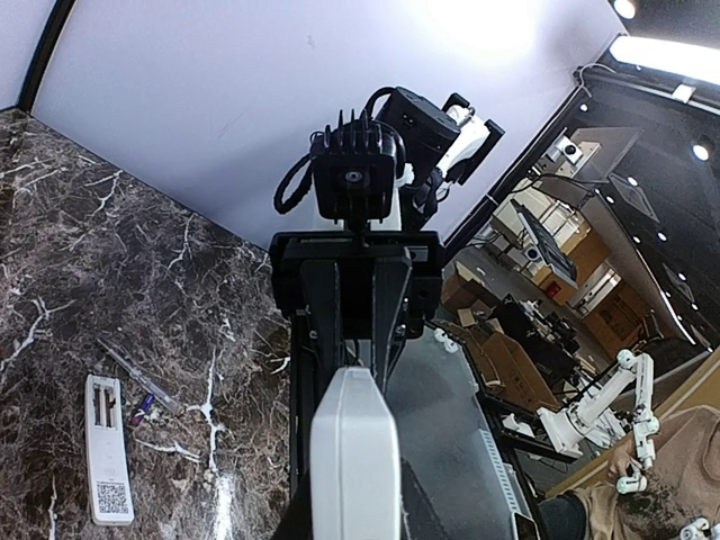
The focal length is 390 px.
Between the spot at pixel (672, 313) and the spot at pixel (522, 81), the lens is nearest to the spot at pixel (522, 81).
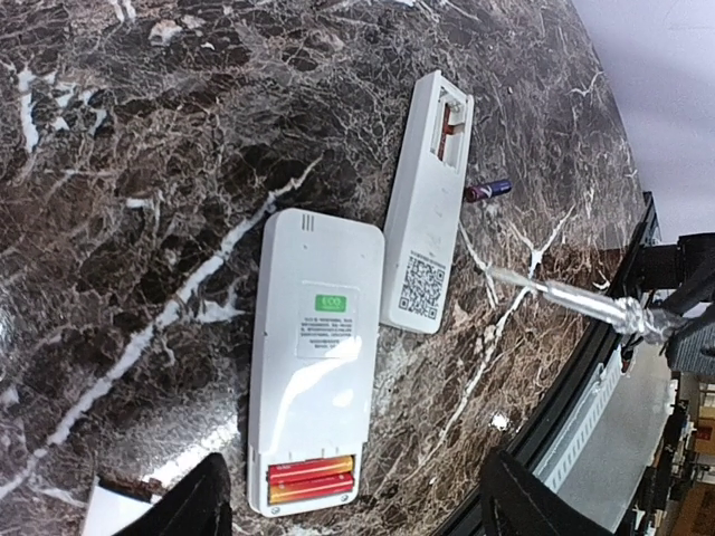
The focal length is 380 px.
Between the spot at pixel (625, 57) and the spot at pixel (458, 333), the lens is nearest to the spot at pixel (458, 333).
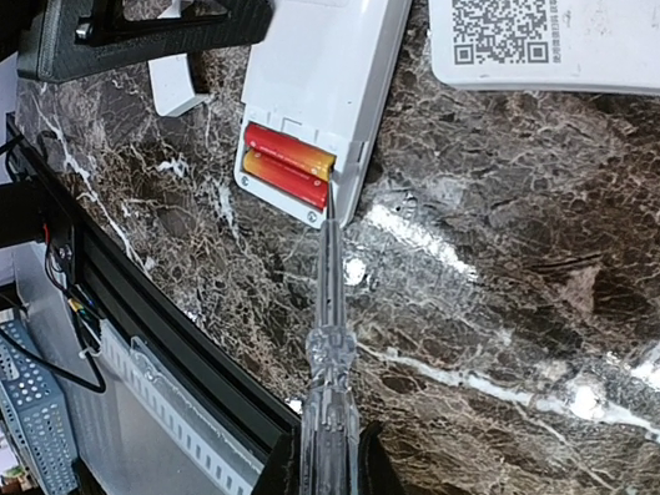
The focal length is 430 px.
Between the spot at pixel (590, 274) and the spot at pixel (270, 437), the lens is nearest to the spot at pixel (590, 274).
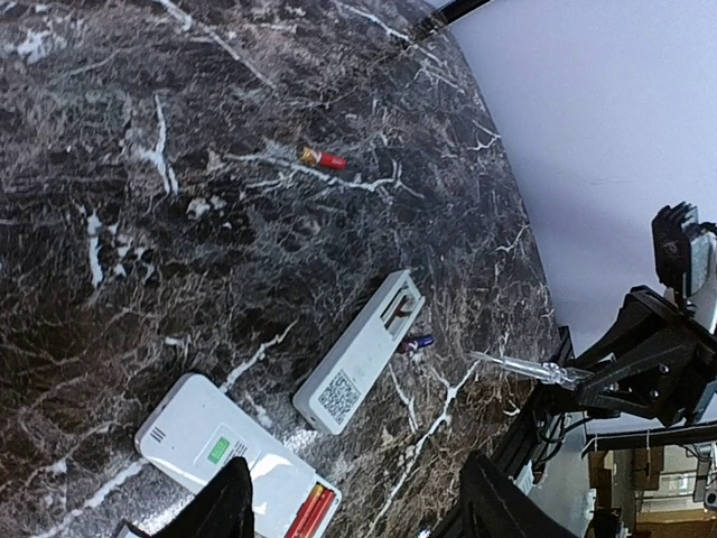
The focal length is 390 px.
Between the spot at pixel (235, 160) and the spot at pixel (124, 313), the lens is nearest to the spot at pixel (124, 313).
